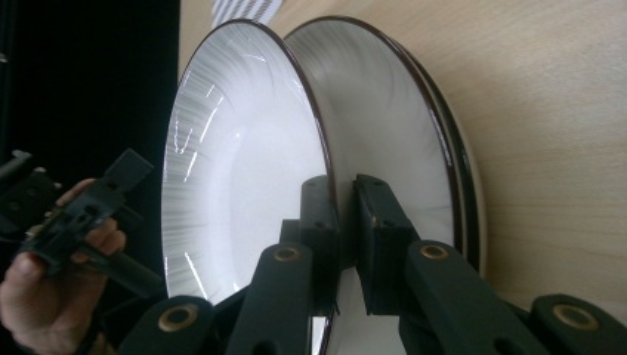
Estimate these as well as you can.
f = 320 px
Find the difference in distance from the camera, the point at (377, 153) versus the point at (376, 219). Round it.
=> 7 centimetres
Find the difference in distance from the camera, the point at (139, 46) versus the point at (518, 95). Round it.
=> 120 centimetres
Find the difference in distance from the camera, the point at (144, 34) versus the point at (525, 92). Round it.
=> 121 centimetres
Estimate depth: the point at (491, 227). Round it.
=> 12 centimetres
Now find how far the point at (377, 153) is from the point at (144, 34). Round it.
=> 149 centimetres
